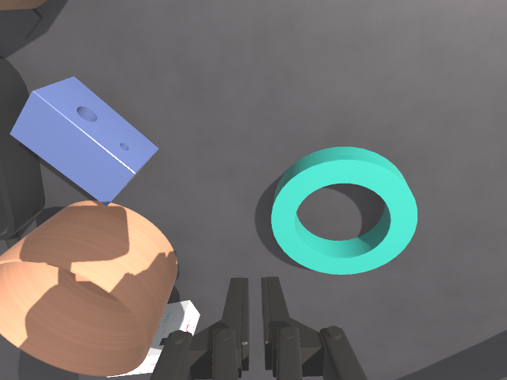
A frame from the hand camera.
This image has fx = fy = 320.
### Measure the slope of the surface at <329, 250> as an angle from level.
90 deg.

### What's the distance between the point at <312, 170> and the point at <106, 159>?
153 millimetres.

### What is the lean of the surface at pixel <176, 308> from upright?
0 deg.

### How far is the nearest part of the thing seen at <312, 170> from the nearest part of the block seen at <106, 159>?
108 millimetres.

